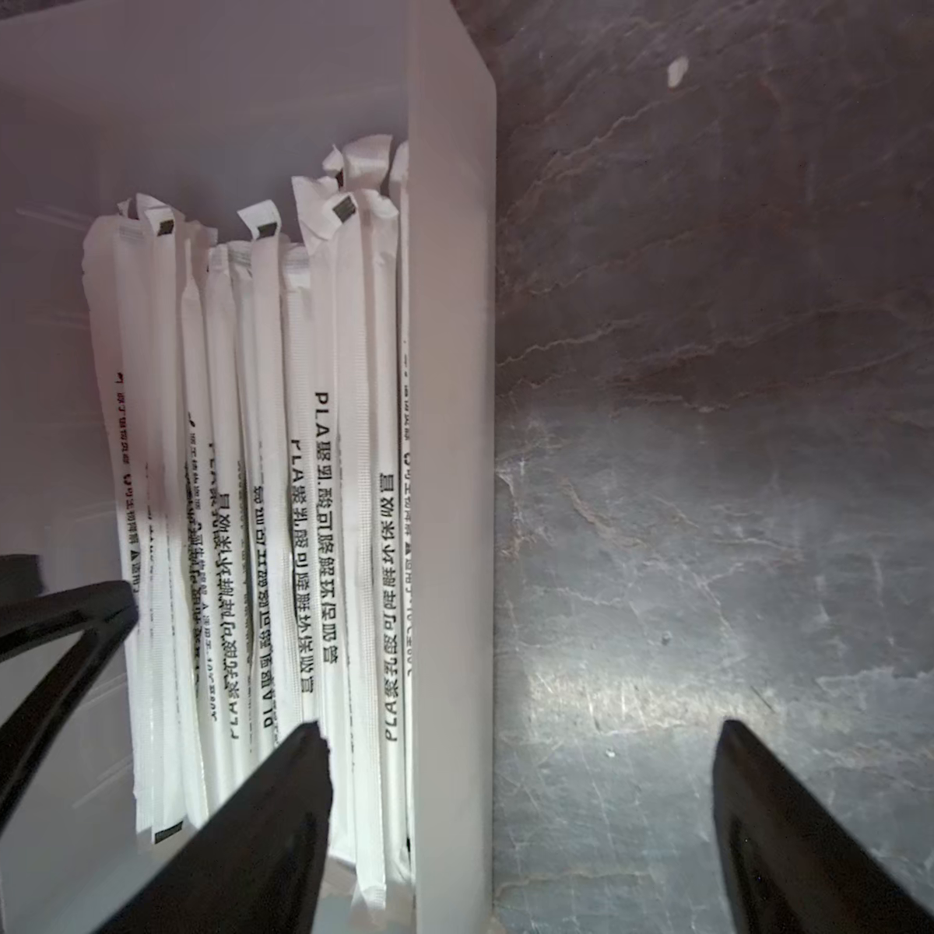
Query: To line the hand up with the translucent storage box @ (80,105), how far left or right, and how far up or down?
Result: Left by 15.6 cm, then up by 11.0 cm.
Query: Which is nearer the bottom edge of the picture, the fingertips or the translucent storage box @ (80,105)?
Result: The fingertips.
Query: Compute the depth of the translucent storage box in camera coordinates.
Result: Approximately 18.6 cm.
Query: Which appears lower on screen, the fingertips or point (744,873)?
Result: Point (744,873).
